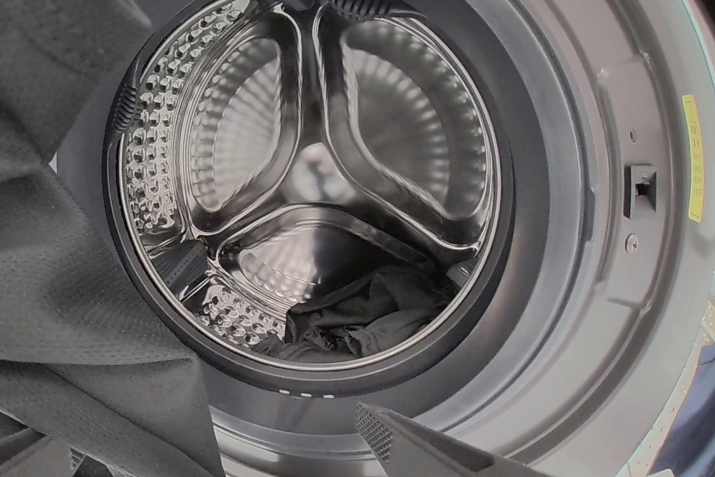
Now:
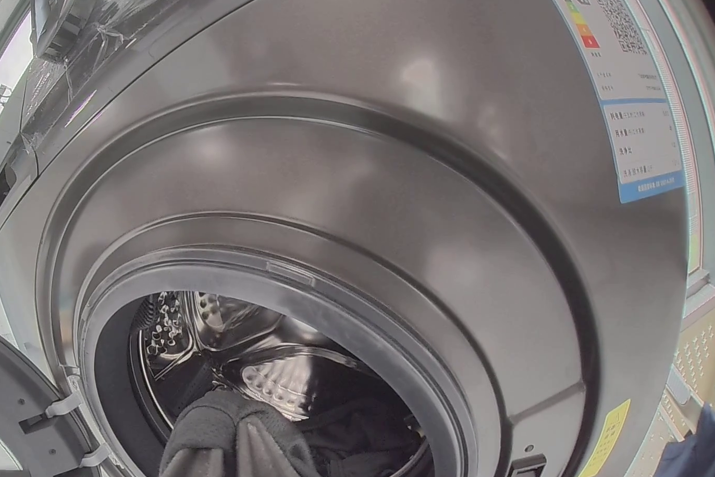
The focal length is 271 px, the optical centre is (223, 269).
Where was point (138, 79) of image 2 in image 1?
out of view
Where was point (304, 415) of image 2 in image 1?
[307, 299]
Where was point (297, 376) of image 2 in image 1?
[300, 256]
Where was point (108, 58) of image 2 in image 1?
out of view
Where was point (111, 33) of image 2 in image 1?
out of view
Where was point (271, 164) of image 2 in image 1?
out of view
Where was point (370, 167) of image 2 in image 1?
out of view
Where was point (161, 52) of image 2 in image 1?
out of view
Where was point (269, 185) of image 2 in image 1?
out of view
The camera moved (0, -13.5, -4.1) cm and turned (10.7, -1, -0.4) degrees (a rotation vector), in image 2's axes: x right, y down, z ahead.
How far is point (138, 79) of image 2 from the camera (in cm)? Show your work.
In image 1: out of view, so can't triangulate
Depth ≈ 11.6 cm
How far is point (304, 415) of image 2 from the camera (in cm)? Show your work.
In image 1: (307, 299)
Lens distortion: too large to triangulate
Depth ≈ 45.3 cm
